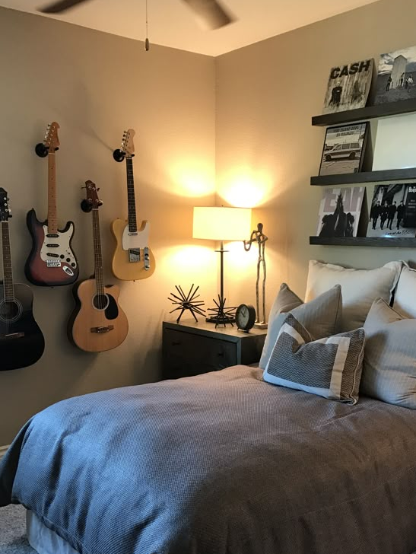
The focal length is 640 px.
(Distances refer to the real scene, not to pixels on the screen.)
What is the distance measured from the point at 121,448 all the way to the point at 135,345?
77.9 inches

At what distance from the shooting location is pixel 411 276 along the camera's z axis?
2.97 m

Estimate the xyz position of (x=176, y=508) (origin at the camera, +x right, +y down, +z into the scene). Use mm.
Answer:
(-88, 641, 1750)

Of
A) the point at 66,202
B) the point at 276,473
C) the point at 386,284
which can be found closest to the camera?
the point at 276,473

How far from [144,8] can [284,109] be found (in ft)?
3.29

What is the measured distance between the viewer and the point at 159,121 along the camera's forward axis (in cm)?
407

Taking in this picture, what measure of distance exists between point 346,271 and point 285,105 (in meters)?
1.17

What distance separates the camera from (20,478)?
247 cm

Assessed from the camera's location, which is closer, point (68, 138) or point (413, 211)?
point (413, 211)

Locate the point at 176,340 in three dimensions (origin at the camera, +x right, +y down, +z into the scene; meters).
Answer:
(-0.20, 0.40, 3.98)

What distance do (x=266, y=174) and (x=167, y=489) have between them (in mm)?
2559

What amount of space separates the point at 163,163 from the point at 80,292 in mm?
1051

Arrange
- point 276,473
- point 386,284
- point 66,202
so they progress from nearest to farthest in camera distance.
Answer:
point 276,473
point 386,284
point 66,202

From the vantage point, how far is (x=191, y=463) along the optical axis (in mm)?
1921

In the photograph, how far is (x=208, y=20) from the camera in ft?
8.01

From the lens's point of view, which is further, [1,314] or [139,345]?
[139,345]

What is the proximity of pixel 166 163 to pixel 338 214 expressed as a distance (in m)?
1.24

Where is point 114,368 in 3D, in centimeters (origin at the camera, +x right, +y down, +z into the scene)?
(-58, 57, 395)

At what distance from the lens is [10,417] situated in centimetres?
354

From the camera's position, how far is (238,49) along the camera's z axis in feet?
13.6

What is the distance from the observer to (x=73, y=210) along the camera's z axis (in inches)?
145

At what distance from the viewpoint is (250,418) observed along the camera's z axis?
2285mm

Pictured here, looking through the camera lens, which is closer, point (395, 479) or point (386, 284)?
point (395, 479)
